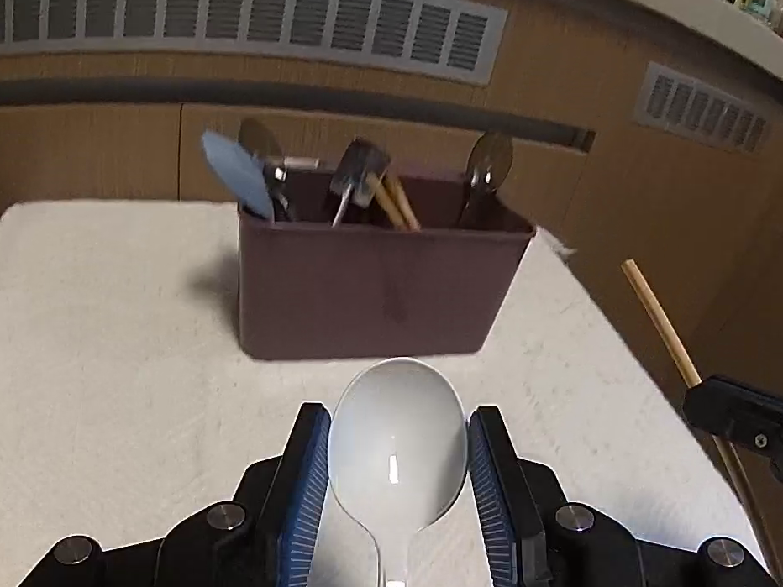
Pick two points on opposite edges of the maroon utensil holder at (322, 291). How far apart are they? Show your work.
Actual size: about 17.6 cm
Edge pixels: (239, 265), (518, 265)
Size in pixels = 518 - 239 = 279 px
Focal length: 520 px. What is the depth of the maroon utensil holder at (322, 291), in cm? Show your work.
Distance = focal length * actual size / size in pixels = 520 * 17.6 / 279 = 32.8 cm
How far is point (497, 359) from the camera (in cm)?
38.0
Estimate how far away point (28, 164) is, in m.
0.401
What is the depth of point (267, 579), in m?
0.063
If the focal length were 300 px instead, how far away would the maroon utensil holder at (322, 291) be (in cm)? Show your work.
Distance = focal length * actual size / size in pixels = 300 * 17.6 / 279 = 18.9 cm
